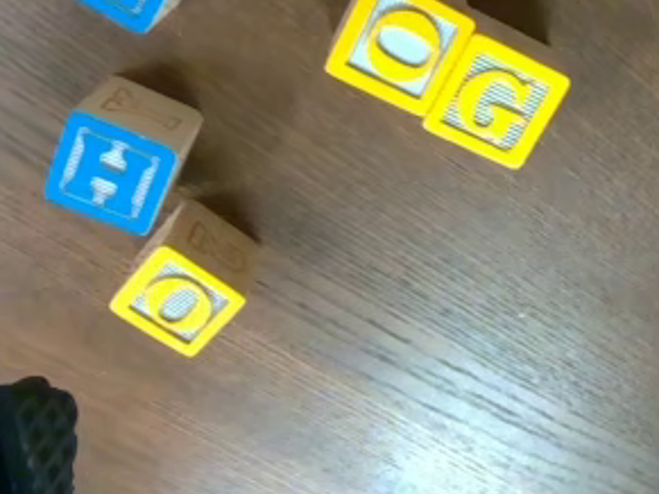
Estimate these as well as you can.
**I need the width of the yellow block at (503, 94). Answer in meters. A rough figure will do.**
I'd put it at 0.03 m.

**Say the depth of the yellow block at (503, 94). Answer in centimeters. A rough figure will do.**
20 cm.

